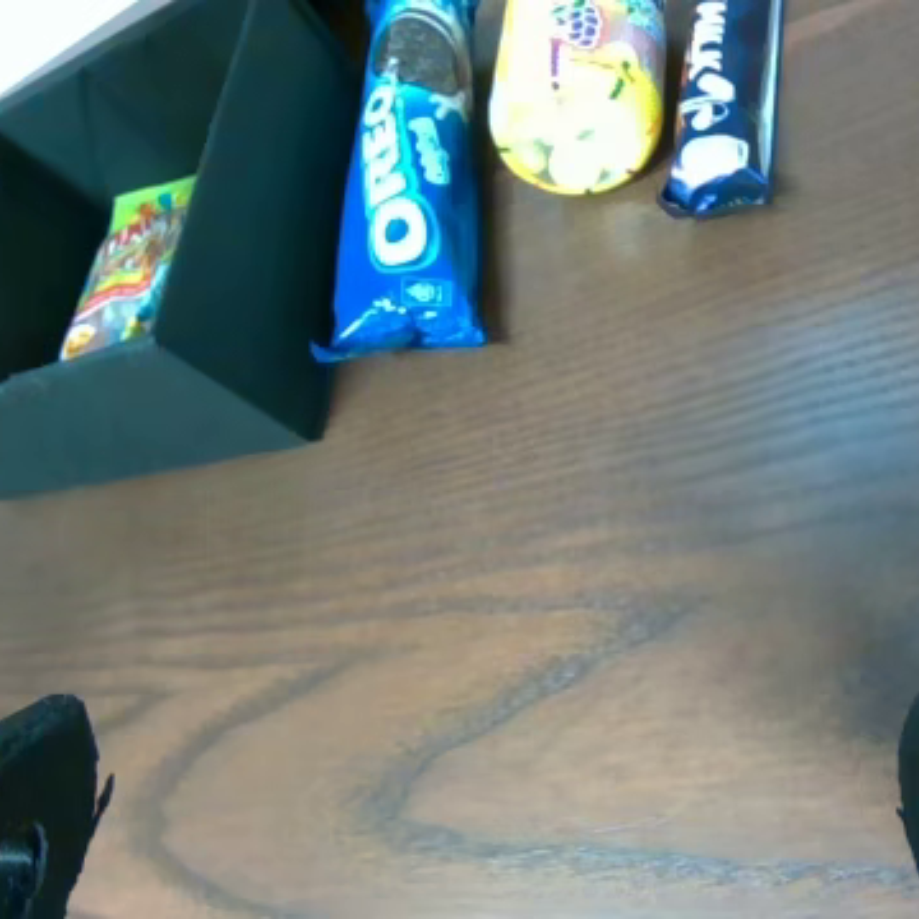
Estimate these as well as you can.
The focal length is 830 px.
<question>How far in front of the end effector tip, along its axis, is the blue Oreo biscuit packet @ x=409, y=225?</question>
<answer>That'd be 22.0 centimeters.</answer>
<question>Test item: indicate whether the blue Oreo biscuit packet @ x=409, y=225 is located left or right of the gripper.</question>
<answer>left</answer>
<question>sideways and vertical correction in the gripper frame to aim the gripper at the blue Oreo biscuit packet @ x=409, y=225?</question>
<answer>It's 2.7 centimeters to the left and 2.5 centimeters up.</answer>
